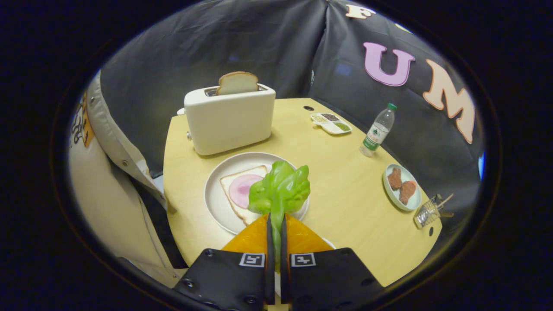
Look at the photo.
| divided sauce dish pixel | (x=332, y=122) |
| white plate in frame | true |
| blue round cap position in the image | not in the image |
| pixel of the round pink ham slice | (x=241, y=190) |
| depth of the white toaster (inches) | 11.0 |
